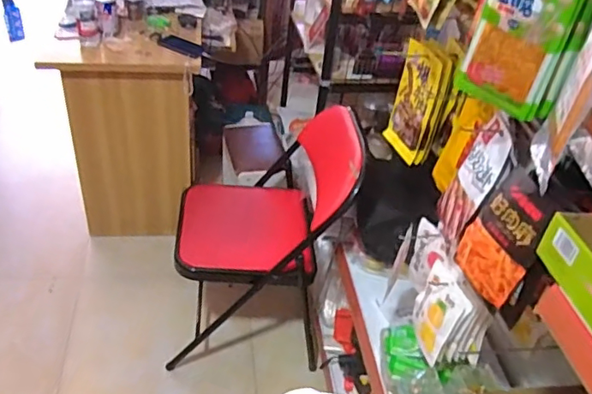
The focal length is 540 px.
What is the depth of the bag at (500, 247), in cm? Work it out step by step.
Endpoints: (537, 185), (471, 286)
Actual size: about 17.9 cm
Apparent size = sqrt((537 - 471)^2 + (286 - 185)^2) = 121 px
Depth = focal length * actual size / apparent size = 540 * 17.9 / 121 = 79.9 cm
